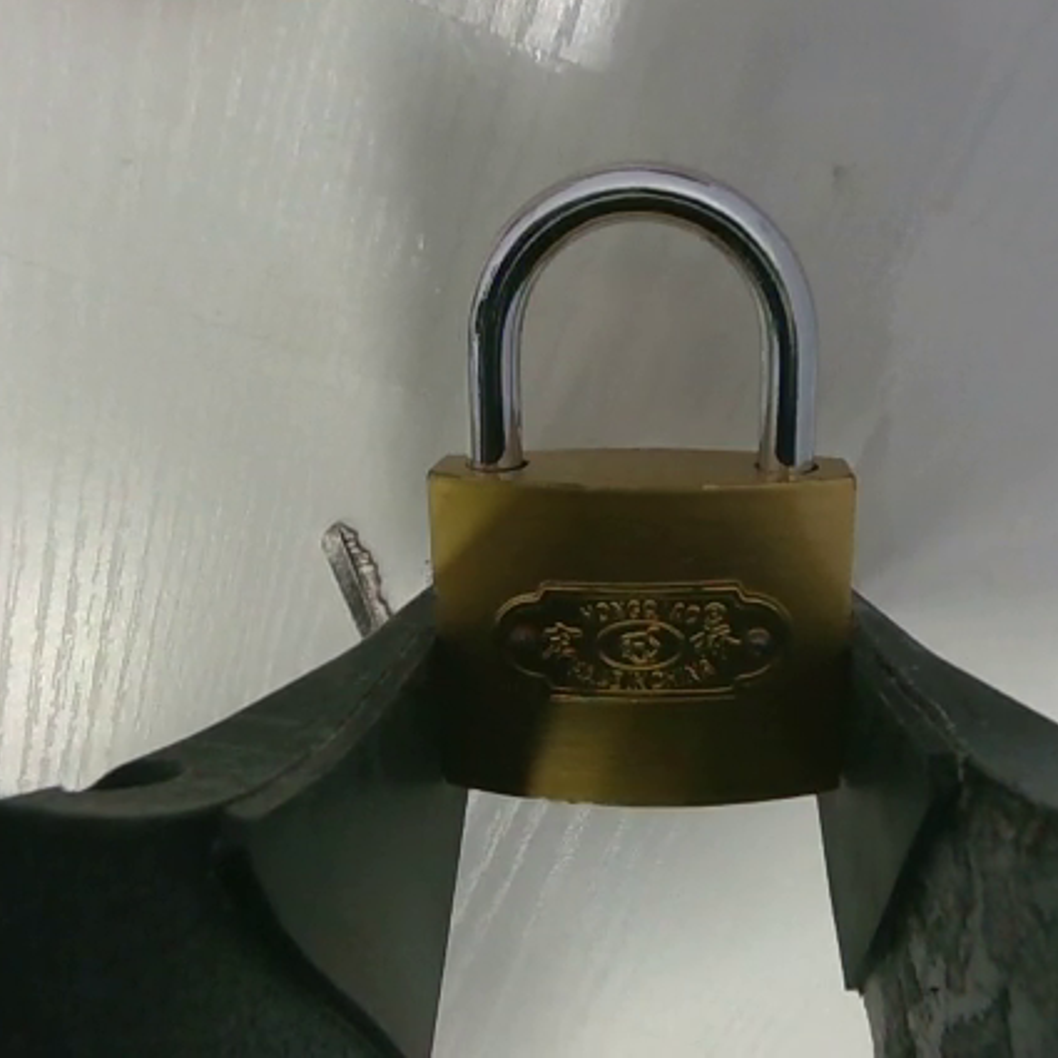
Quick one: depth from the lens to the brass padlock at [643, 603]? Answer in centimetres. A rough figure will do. 11 cm.
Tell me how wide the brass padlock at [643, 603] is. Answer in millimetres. 48 mm.
